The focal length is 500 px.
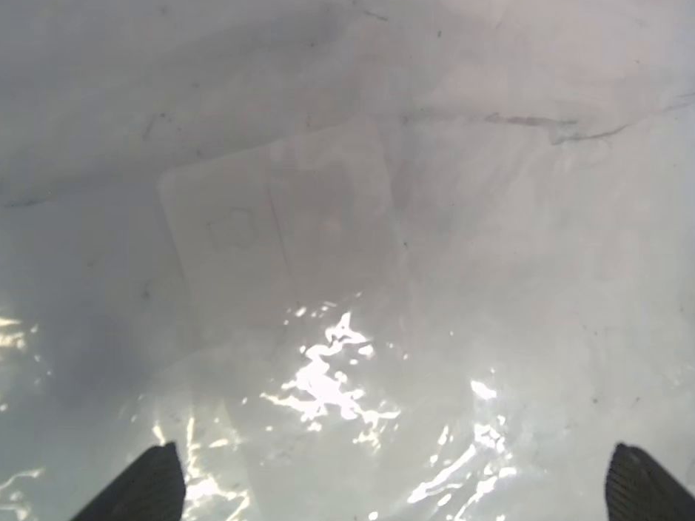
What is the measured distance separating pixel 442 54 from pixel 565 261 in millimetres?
73

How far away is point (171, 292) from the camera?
11.7 cm

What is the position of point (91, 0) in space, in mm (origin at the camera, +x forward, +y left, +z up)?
(97, 49, 47)

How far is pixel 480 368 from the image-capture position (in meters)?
0.150

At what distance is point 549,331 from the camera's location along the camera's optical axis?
15.6cm

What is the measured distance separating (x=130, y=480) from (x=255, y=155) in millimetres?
62

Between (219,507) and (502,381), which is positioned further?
(502,381)

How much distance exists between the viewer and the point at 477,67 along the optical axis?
12.6 centimetres

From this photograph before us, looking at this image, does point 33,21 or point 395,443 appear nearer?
point 33,21

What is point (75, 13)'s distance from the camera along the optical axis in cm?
9.7

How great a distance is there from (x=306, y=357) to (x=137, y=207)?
0.170 feet

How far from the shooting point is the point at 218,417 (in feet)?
0.418

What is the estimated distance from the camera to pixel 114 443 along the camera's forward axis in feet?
0.397

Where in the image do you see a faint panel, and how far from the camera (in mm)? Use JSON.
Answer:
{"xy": [278, 217], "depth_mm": 120}

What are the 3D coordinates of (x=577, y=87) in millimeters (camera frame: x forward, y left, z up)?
(138, -69, 48)

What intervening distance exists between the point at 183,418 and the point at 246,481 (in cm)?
2.3

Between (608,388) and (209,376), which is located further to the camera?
(608,388)

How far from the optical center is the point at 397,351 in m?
0.139
